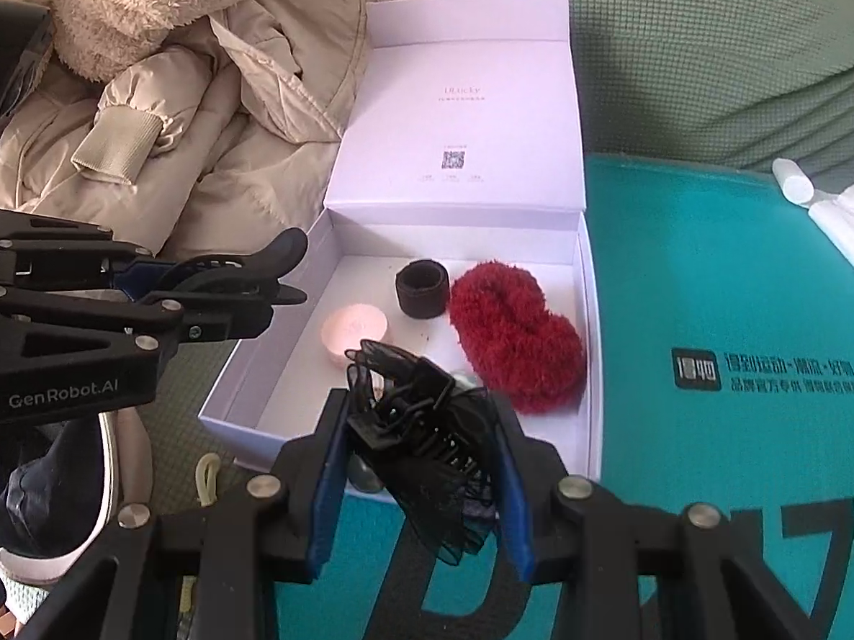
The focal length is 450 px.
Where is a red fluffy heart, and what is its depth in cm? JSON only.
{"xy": [525, 351], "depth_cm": 25.0}
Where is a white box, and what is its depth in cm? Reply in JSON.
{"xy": [461, 152], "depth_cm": 37.2}
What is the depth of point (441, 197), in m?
0.358
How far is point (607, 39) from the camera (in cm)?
44.6
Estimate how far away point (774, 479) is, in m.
0.196
